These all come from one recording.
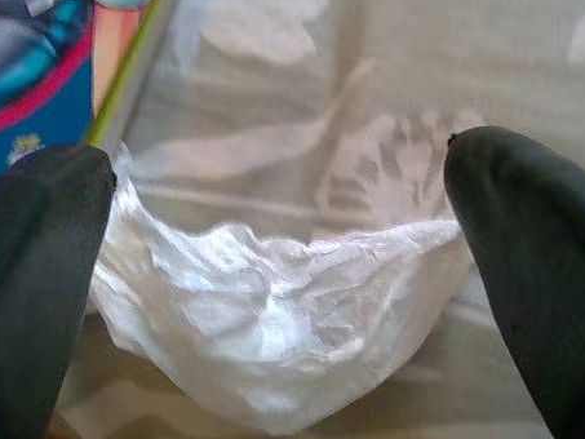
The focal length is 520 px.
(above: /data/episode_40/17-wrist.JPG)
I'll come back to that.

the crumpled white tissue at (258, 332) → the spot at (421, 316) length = 3.6 cm
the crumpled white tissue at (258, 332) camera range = 11.3 cm
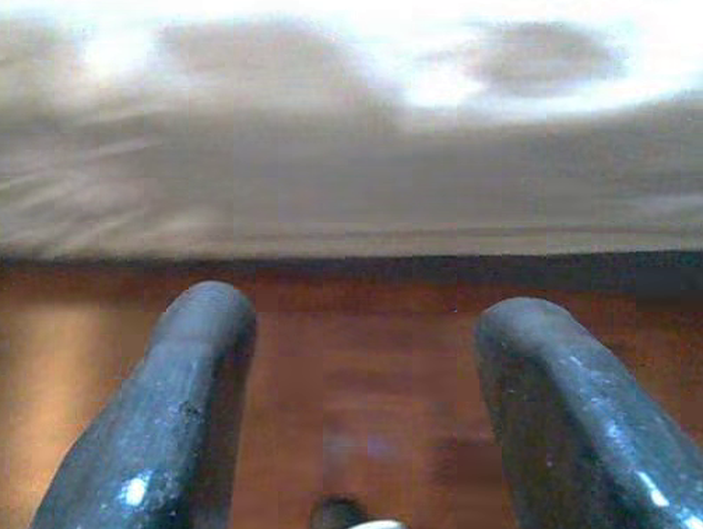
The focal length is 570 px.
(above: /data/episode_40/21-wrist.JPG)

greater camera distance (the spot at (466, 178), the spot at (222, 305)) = The spot at (466, 178)
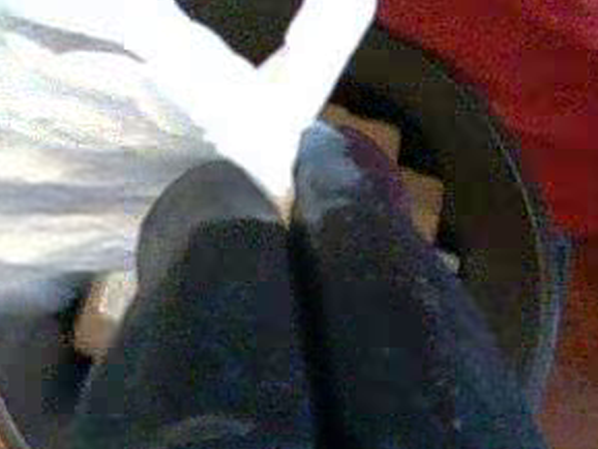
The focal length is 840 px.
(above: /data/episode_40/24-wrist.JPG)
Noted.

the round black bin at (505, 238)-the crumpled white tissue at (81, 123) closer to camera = The crumpled white tissue
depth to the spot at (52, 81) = 10.6 cm
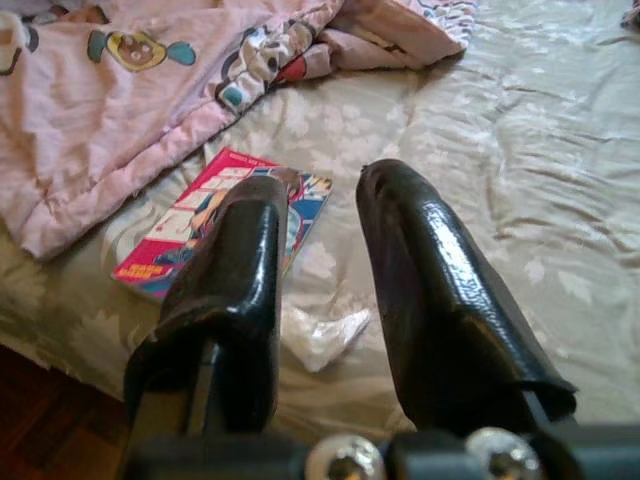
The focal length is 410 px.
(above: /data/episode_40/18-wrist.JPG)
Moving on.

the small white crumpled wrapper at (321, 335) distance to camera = 35.5 cm
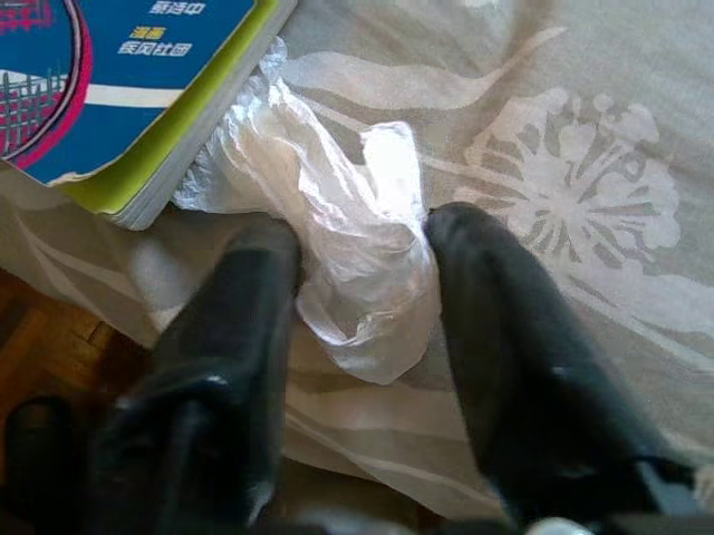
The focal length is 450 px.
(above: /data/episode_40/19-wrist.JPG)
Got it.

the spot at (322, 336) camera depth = 10.4 cm
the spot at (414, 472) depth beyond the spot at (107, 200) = 2.9 cm
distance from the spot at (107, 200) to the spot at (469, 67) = 8.6 cm
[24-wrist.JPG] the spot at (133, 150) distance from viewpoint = 10.5 cm
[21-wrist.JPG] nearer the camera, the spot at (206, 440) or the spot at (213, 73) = The spot at (206, 440)
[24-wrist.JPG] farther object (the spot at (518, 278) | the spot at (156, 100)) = The spot at (518, 278)
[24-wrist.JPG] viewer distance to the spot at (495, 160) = 44.6 cm
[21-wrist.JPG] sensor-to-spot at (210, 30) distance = 29.9 cm
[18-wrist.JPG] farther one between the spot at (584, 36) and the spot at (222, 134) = The spot at (584, 36)
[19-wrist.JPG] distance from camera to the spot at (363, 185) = 10.3 cm
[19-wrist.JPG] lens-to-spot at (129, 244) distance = 10.9 cm
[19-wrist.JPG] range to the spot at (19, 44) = 8.8 cm
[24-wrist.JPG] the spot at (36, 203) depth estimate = 11.7 cm
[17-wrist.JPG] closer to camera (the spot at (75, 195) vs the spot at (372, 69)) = The spot at (75, 195)
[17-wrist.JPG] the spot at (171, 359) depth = 11.6 cm
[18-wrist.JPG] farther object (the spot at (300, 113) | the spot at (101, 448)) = The spot at (101, 448)
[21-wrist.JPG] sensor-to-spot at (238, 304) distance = 9.0 cm
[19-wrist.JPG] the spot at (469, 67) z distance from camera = 10.8 cm
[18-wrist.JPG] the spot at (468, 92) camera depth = 63.9 cm
